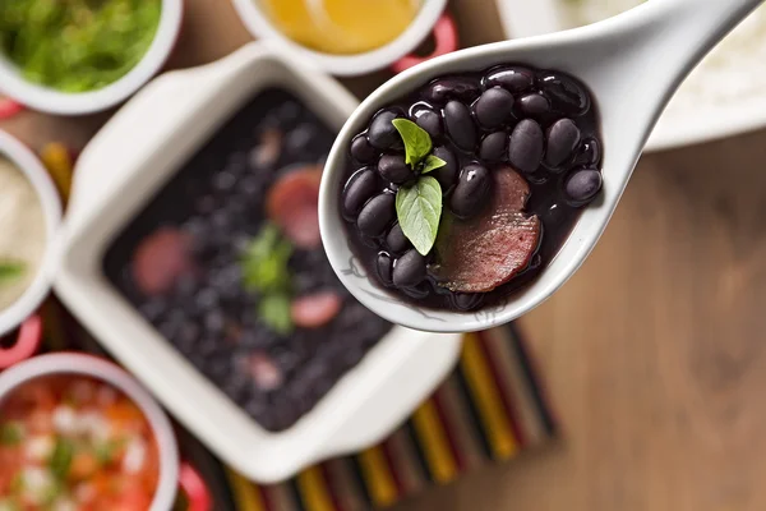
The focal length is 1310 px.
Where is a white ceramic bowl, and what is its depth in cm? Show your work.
Pixel: (160, 362)
Edge pixels: (129, 105), (324, 457)
Span in pixels = sqrt((324 - 129)^2 + (457 - 105)^2) = 402 px
Real span: about 20.0 cm
Distance from the camera = focal length * real span / span in pixels = 1310 * 20.0 / 402 = 65.2 cm
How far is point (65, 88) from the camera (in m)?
0.657
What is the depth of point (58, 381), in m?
0.676
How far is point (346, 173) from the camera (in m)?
0.528
